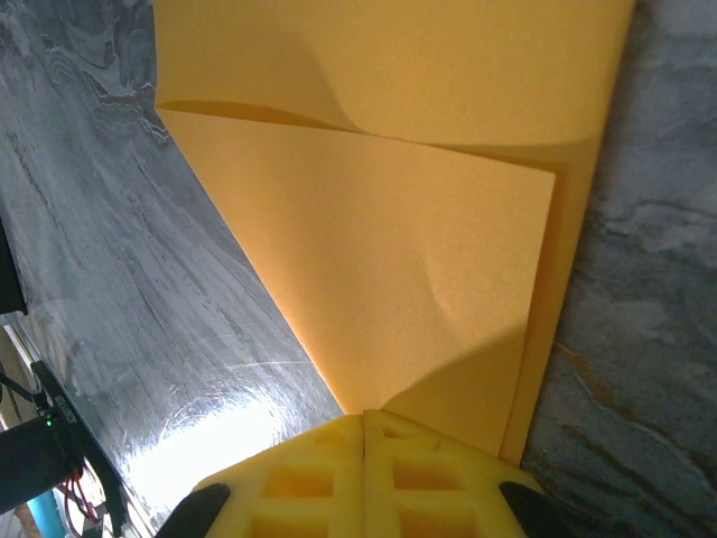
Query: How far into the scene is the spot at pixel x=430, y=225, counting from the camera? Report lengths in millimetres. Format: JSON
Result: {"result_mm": 69}
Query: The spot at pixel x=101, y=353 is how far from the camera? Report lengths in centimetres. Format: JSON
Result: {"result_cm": 25.2}
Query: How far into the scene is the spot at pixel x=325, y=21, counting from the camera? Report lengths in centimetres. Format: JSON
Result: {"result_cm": 7.3}
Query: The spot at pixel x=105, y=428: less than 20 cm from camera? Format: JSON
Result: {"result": false}
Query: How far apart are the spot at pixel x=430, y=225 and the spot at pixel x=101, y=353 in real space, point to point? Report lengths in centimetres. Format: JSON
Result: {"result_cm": 25.0}
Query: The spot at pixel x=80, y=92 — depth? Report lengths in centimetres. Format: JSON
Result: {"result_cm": 16.8}
